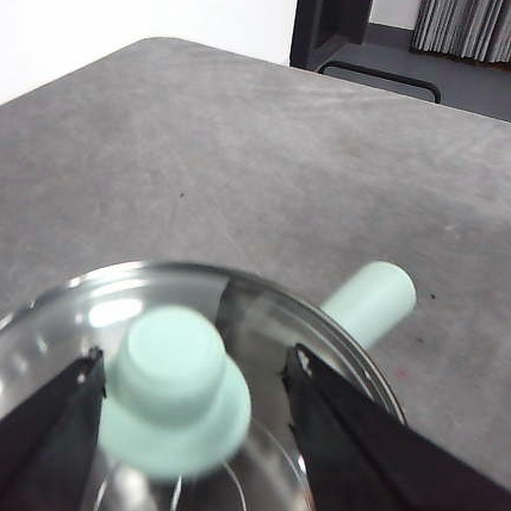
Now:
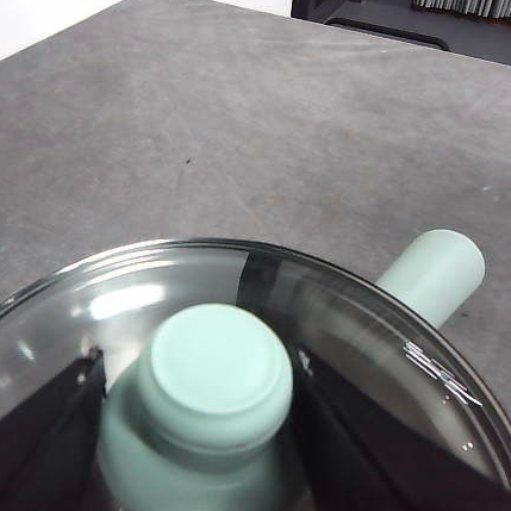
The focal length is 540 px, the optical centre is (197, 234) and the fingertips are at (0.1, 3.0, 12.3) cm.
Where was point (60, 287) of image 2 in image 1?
[65, 299]
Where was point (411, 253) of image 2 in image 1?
[353, 281]
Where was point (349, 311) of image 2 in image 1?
[295, 325]
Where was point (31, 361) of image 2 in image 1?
[42, 357]
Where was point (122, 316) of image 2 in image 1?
[114, 325]
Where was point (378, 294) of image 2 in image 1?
[314, 312]
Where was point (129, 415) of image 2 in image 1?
[116, 394]
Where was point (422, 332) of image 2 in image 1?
[345, 343]
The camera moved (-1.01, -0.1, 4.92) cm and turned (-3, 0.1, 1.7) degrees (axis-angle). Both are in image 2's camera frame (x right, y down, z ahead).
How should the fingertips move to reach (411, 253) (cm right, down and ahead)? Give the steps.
Match in image 1: (353, 281)
Lens distortion: small
Corrected for the turn = (353, 281) rotated by (3, -0.1, -1.7) degrees = (352, 248)
Parallax in x = 352 − 411 = -59 px
Pixels from centre = 352 − 197 = 155 px
Depth = (focal length × move right − pixels from centre × move ahead) / parallax = (540 × (-1.01) − 155 × 4.92) / (-59) = (-545.4 − 762.6) / (-59) = -1308 / (-59) = 22.2 cm
Right of the camera = (x − centre x) × depth / focal length = (411 − 197) × 22.2 / 540 = 8.8 cm
Down from the camera = (y − centre y) × depth / focal length = (253 − 234) × 22.2 / 540 = 0.8 cm
Offset = (right, down, depth) − fingertips = (8.8, 0.8, 22.2) − (0.1, 3.0, 12.3) = (8.7, -2.2, 9.9) cm
Between the fingers? no
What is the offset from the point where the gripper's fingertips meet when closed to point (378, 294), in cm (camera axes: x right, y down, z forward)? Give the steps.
Match in image 1: (314, 312)
Lens distortion: small
Corrected for the turn = (314, 312) rotated by (3, -0.1, -1.7) degrees = (314, 280)
Parallax in x = 314 − 378 = -64 px
Pixels from centre = 314 − 197 = 117 px
Depth = (focal length × move right − pixels from centre × move ahead) / parallax = (540 × (-1.01) − 117 × 4.92) / (-64) = (-545.4 − 575.64) / (-64) = -1121.04 / (-64) = 17.5 cm
Right of the camera = (x − centre x) × depth / focal length = (378 − 197) × 17.5 / 540 = 5.9 cm
Down from the camera = (y − centre y) × depth / focal length = (294 − 234) × 17.5 / 540 = 1.9 cm
Offset = (right, down, depth) − fingertips = (5.9, 1.9, 17.5) − (0.1, 3.0, 12.3) = (5.8, -1.1, 5.2) cm
Between the fingers? no
